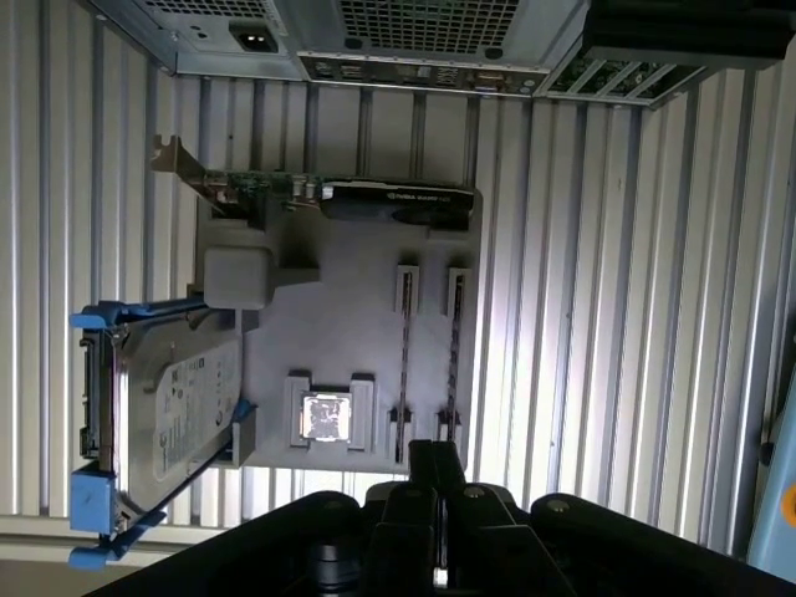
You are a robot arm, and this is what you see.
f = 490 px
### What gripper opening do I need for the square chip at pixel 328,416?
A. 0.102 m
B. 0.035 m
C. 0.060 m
B. 0.035 m

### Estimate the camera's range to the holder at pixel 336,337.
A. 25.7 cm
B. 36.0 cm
B. 36.0 cm

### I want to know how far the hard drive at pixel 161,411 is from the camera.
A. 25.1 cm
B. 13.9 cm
A. 25.1 cm

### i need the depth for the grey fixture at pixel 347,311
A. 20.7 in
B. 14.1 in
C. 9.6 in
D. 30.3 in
B. 14.1 in

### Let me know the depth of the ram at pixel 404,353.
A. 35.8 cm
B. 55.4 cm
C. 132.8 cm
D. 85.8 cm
A. 35.8 cm

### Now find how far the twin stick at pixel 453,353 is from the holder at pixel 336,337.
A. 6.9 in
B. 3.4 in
B. 3.4 in

